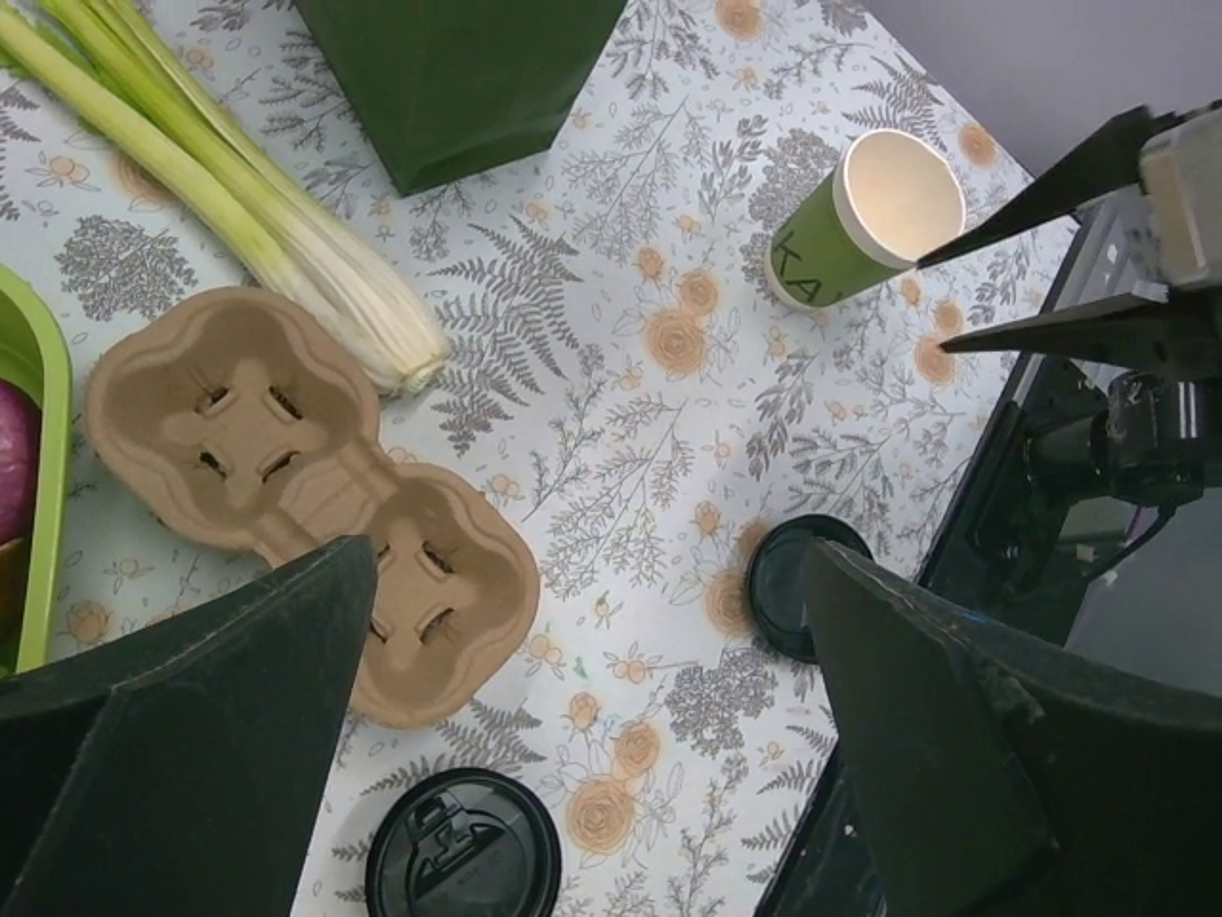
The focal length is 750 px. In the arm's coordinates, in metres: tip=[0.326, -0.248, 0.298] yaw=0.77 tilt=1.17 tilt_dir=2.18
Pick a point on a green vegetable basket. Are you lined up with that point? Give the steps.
Green vegetable basket: pixel (31, 323)
Where the gripper would land if it went straight down: (419, 621)
Offset right in the picture ≈ -0.167 m
Offset up in the picture ≈ 0.109 m
Picture right, in the arm's axes = (cos(yaw), sin(yaw)) = (cos(0.77), sin(0.77)) = (0.718, 0.696)
Picture up, in the arm's axes = (-sin(yaw), cos(yaw)) = (-0.696, 0.718)
Move = offset right * picture right + offset up * picture up = -0.167 * (0.718, 0.696) + 0.109 * (-0.696, 0.718) = (-0.196, -0.038) m
Target = tip + move = (0.326, -0.248) + (-0.196, -0.038) = (0.130, -0.286) m
Distance to move = sqrt((-0.196)^2 + (-0.038)^2) = 0.200 m
Lined up (within 0.02 m)? 0.200 >= 0.02, so no
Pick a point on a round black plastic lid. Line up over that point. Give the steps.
Round black plastic lid: pixel (468, 845)
Where the gripper would land if it went straight down: (419, 621)
Offset right in the picture ≈ 0.031 m
Offset up in the picture ≈ -0.107 m
Picture right, in the arm's axes = (cos(yaw), sin(yaw)) = (cos(0.77), sin(0.77)) = (0.718, 0.696)
Picture up, in the arm's axes = (-sin(yaw), cos(yaw)) = (-0.696, 0.718)
Move = offset right * picture right + offset up * picture up = 0.031 * (0.718, 0.696) + (-0.107) * (-0.696, 0.718) = (0.097, -0.055) m
Target = tip + move = (0.326, -0.248) + (0.097, -0.055) = (0.423, -0.303) m
Distance to move = sqrt(0.097^2 + (-0.055)^2) = 0.112 m
Lined up to begin with (within 0.02 m)? 0.112 >= 0.02, so no
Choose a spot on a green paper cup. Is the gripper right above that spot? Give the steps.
Green paper cup: pixel (888, 205)
Where the gripper would land if it went straight down: (419, 621)
Offset right in the picture ≈ 0.256 m
Offset up in the picture ≈ 0.251 m
Picture right, in the arm's axes = (cos(yaw), sin(yaw)) = (cos(0.77), sin(0.77)) = (0.718, 0.696)
Picture up, in the arm's axes = (-sin(yaw), cos(yaw)) = (-0.696, 0.718)
Move = offset right * picture right + offset up * picture up = 0.256 * (0.718, 0.696) + 0.251 * (-0.696, 0.718) = (0.009, 0.358) m
Target = tip + move = (0.326, -0.248) + (0.009, 0.358) = (0.335, 0.110) m
Distance to move = sqrt(0.009^2 + 0.358^2) = 0.358 m
Lined up (within 0.02 m)? 0.358 >= 0.02, so no
